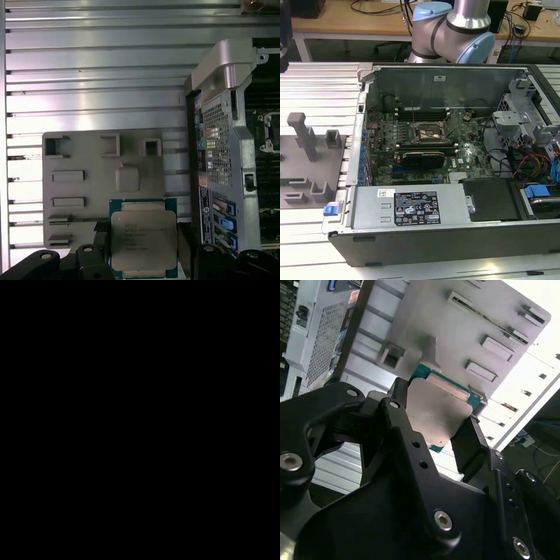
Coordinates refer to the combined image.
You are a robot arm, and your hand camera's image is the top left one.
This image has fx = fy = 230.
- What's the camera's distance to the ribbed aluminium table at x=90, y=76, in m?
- 0.428 m
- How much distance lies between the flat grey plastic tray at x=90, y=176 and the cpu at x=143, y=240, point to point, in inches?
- 11.1 in
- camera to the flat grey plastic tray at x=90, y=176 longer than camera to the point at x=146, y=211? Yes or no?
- yes
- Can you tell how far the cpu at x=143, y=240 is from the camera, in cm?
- 14.2 cm
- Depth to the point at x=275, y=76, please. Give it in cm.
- 39.6 cm
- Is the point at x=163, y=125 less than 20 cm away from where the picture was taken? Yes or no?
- no
